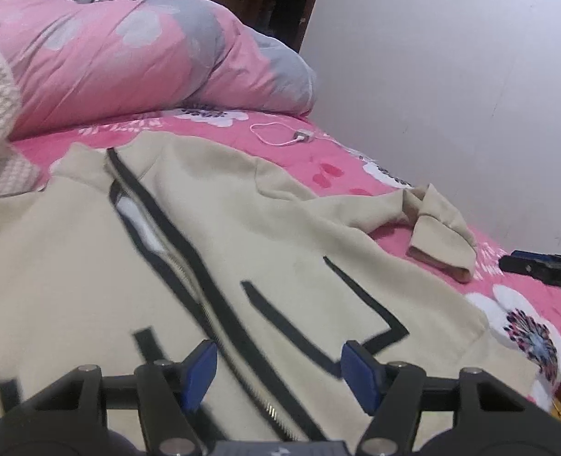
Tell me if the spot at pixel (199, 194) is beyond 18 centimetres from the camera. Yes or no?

yes

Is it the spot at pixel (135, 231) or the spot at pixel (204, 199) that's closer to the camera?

spot at pixel (135, 231)

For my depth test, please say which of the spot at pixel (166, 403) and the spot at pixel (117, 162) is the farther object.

spot at pixel (117, 162)

